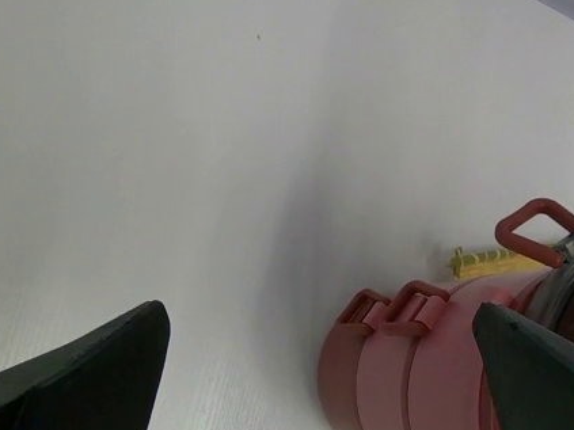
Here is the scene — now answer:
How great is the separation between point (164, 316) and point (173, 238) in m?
0.281

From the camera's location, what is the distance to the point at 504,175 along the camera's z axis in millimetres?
530

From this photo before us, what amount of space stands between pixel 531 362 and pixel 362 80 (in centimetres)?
42.6

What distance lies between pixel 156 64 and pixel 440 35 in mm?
285

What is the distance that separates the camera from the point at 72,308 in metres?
0.393

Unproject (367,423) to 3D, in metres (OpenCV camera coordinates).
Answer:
(0.052, 0.136, 0.334)

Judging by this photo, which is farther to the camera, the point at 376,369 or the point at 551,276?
the point at 376,369

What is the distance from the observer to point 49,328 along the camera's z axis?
386mm

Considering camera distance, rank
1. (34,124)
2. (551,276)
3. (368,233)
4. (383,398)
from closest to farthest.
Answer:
(551,276) < (383,398) < (34,124) < (368,233)

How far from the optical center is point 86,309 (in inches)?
15.56

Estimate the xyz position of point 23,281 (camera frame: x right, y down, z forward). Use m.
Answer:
(-0.186, 0.048, 0.388)

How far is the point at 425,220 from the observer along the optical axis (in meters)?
0.493

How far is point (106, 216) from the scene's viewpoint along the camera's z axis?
1.355 ft

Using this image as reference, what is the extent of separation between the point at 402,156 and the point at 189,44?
21.3 centimetres

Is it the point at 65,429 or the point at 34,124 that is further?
the point at 34,124

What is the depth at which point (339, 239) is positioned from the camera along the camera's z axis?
46.4cm

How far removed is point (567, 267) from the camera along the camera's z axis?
0.723 ft

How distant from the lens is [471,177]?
0.517 meters

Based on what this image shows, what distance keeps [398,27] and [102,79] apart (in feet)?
0.925

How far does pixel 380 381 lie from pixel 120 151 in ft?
0.867

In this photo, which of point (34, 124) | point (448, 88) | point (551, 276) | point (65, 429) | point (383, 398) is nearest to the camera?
point (65, 429)

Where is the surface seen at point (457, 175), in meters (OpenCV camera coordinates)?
(0.169, -0.039, 0.513)

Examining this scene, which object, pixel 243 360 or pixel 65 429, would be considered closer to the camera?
pixel 65 429
